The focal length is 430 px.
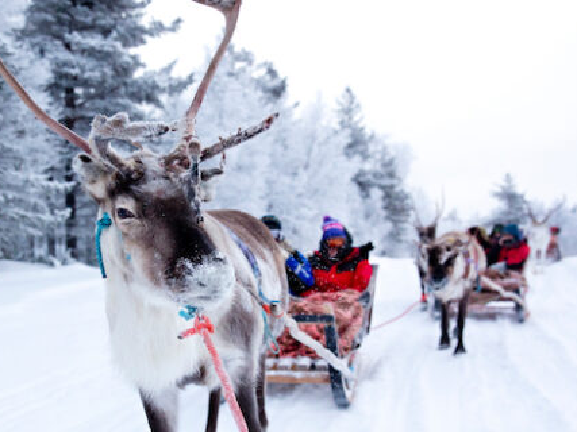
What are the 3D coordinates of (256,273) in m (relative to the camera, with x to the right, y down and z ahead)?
(-0.22, 0.39, 2.92)

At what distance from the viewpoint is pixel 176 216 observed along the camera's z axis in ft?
5.79

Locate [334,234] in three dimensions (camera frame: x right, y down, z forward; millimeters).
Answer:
(613, 244, 5768)

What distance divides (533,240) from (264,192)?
34.7ft

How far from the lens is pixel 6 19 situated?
519 inches

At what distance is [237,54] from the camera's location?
23.5m

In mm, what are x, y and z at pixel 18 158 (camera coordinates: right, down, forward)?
(-7930, -1683, 12644)

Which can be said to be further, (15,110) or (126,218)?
(15,110)

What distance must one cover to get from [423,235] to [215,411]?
17.0ft

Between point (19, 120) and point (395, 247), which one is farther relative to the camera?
point (395, 247)

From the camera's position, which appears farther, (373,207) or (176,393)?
(373,207)

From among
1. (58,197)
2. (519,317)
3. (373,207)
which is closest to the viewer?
(519,317)

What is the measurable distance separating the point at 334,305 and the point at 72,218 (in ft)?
44.1

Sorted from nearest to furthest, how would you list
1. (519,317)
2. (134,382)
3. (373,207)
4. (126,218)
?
(126,218)
(134,382)
(519,317)
(373,207)

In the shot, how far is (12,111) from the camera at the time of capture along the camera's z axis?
12418 mm

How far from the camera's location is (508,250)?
30.0 ft

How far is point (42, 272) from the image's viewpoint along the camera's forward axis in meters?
11.7

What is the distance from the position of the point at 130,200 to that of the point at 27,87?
1268cm

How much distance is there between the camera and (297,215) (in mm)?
20256

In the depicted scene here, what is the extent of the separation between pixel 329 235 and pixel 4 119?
11.2 meters

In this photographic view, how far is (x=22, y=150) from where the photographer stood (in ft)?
40.7

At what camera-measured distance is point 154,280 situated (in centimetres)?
175

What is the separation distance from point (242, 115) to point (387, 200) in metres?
19.4
